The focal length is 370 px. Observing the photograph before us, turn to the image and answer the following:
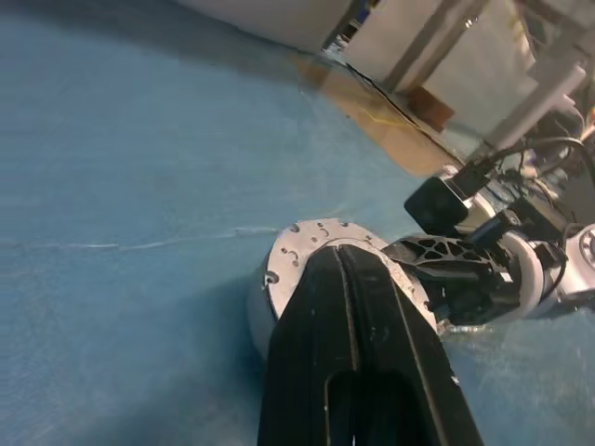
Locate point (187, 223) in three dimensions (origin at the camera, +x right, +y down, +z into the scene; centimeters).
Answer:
(-6.8, -0.4, 22.4)

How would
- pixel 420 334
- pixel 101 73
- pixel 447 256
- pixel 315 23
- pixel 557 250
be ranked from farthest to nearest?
pixel 315 23 → pixel 101 73 → pixel 557 250 → pixel 447 256 → pixel 420 334

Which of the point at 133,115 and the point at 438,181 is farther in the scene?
the point at 133,115

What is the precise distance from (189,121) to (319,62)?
63.1cm

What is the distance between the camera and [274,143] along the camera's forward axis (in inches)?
15.04

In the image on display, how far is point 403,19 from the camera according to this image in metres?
0.909

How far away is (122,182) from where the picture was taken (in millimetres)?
221

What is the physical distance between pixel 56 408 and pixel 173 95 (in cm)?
29.4

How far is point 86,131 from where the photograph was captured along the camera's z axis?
0.238 m

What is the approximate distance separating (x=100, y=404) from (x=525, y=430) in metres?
0.263

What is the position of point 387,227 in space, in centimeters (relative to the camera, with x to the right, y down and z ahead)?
(9.1, -0.2, 37.4)

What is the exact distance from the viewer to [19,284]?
5.76 inches

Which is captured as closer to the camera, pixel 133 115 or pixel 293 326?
pixel 293 326

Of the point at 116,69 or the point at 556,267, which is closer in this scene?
the point at 556,267

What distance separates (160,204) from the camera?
224 mm

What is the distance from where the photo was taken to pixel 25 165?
19.2 centimetres

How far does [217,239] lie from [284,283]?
8.6cm

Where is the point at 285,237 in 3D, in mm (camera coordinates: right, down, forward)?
(-6, 4, 178)

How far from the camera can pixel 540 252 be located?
226mm

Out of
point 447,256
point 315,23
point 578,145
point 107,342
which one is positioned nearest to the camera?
point 107,342

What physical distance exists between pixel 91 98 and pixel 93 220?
5.21 inches

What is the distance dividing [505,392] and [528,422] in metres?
0.022

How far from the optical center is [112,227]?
0.629ft
